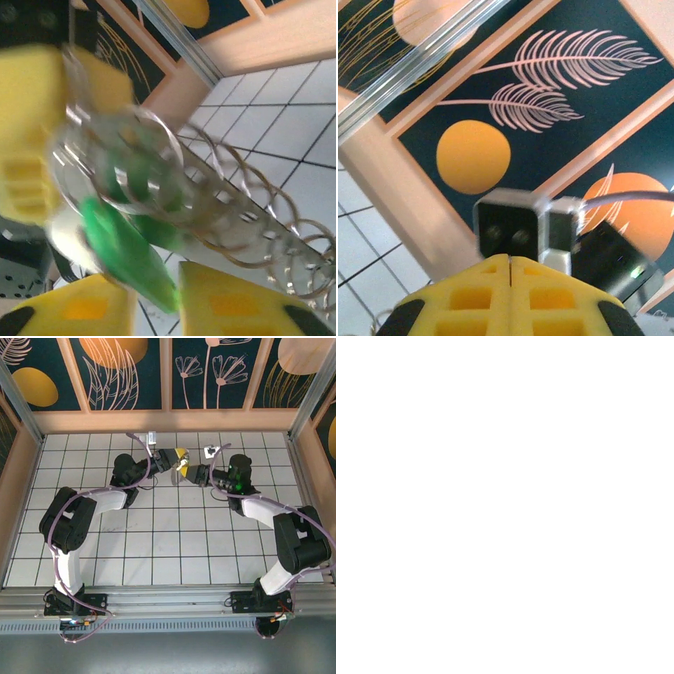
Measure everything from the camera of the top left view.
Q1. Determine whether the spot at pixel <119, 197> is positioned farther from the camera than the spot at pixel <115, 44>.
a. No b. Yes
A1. a.

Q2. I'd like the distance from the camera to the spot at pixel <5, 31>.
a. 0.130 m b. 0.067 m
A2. a.

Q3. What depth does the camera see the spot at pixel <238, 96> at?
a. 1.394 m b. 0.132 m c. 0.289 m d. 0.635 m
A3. d.

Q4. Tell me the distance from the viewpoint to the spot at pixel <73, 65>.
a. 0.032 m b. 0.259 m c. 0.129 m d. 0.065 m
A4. d.

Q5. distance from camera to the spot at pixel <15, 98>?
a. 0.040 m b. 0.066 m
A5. b.

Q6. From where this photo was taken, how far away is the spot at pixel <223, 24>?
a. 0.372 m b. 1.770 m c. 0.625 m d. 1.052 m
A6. c.

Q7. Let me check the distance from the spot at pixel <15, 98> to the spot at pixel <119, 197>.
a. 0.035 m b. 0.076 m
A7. a.

